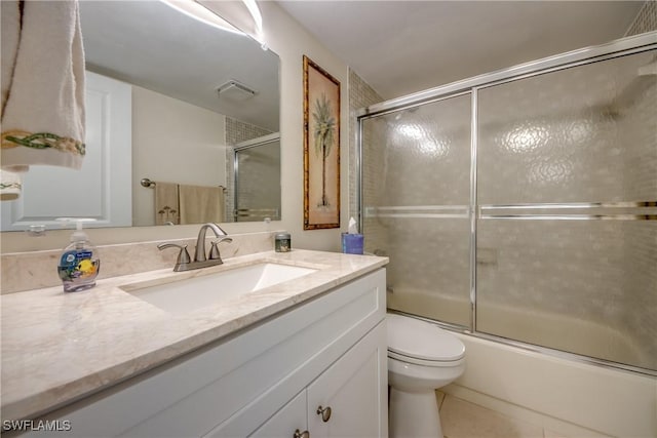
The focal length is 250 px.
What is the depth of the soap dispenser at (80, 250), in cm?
58.4
